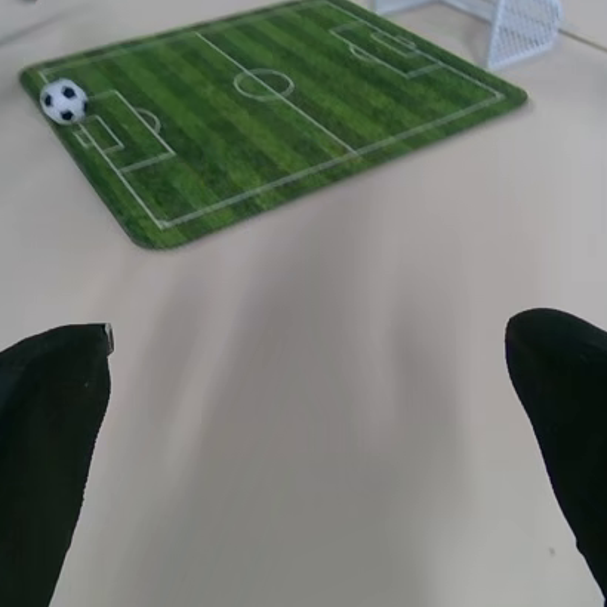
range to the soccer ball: 0.306 metres.
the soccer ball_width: 0.024 metres.
